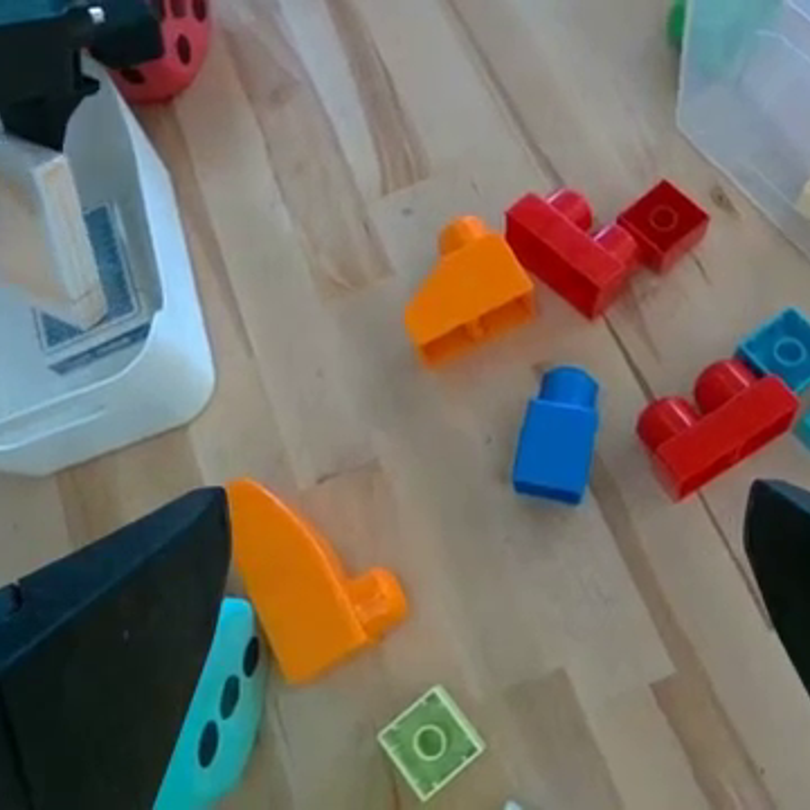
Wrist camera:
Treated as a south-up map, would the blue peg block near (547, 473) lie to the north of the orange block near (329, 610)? No
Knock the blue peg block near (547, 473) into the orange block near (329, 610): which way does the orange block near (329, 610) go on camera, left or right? Left
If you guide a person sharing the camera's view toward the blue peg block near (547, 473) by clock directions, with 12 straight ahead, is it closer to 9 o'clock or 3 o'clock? 3 o'clock
